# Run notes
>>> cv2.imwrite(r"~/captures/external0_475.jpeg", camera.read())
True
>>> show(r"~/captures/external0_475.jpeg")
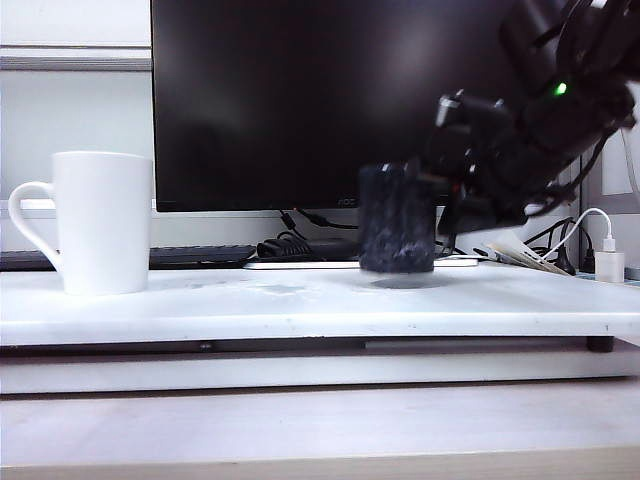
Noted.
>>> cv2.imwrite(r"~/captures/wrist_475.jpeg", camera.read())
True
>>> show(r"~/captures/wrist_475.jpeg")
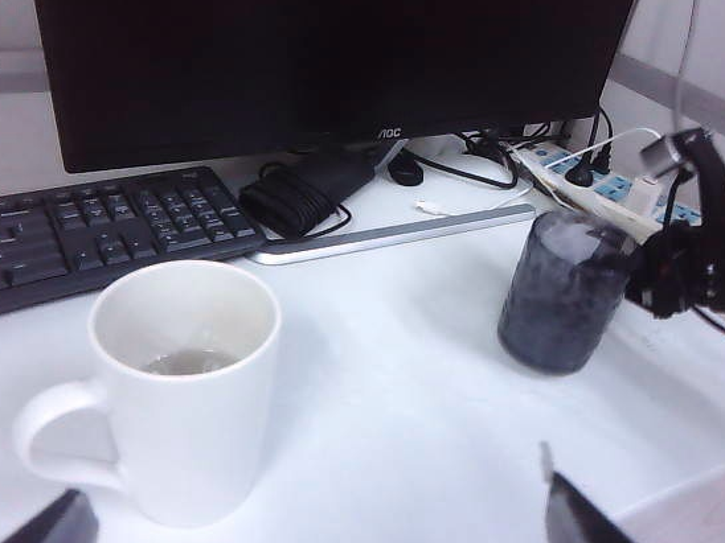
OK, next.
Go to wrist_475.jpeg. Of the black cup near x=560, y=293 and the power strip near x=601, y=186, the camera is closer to the black cup.
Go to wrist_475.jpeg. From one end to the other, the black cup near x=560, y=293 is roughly 4.7 inches.
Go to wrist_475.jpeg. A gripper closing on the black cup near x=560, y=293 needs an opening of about 2.8 inches.
